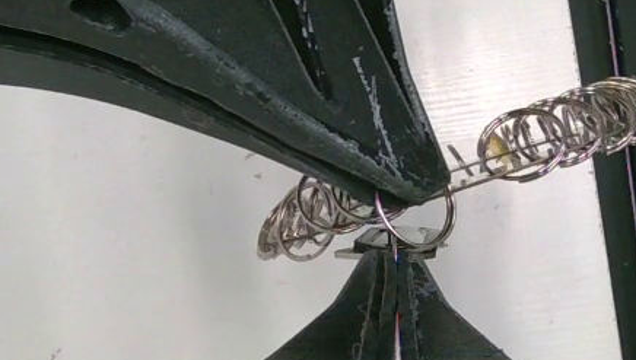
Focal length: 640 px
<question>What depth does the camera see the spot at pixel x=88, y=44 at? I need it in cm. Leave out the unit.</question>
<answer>11.7</answer>
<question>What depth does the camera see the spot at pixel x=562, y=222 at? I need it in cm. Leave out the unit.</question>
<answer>41.4</answer>
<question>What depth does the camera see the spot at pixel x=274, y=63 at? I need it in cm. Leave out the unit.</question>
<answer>13.5</answer>
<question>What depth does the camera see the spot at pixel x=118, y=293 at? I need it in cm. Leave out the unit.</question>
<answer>48.9</answer>
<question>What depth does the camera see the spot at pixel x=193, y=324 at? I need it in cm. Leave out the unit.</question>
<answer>47.6</answer>
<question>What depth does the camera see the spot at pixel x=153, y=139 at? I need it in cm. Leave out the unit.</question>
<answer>48.0</answer>
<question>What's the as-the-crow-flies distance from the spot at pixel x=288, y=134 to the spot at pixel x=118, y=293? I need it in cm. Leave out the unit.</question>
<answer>39.1</answer>
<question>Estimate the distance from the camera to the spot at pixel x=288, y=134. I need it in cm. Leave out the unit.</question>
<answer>13.6</answer>
